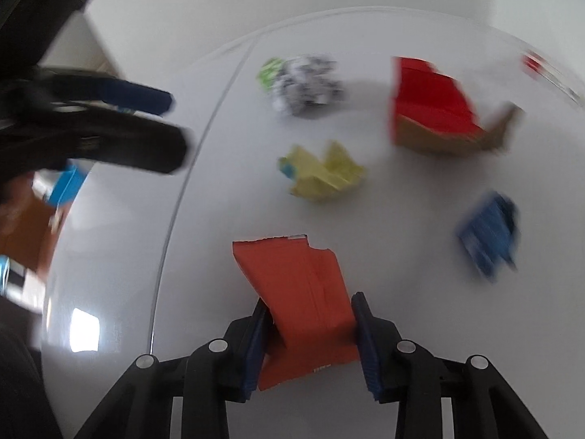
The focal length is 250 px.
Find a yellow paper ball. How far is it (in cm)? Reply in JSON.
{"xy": [323, 172], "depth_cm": 15.9}
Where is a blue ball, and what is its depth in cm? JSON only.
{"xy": [490, 234], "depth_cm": 11.6}
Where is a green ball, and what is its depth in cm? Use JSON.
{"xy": [269, 71], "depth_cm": 22.3}
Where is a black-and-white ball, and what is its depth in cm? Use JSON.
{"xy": [304, 84], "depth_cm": 19.1}
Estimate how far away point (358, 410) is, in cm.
11.2
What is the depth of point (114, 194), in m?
0.216
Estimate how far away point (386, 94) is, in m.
0.213
